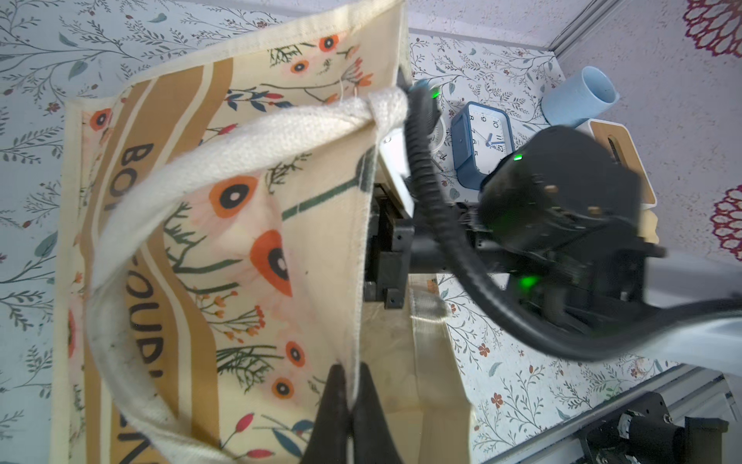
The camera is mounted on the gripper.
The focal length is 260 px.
Q: Relative to the camera, what is the 3D location of the pale blue mug? Give three values in centimetres along the axes x right, y up, z backward.
A: (46.3, 25.1, -51.4)
Q: What is the camera-relative position of the slab-shaped blue clock, in centimetres, with the axes x right, y up, z backward?
A: (22.6, 17.4, -45.8)
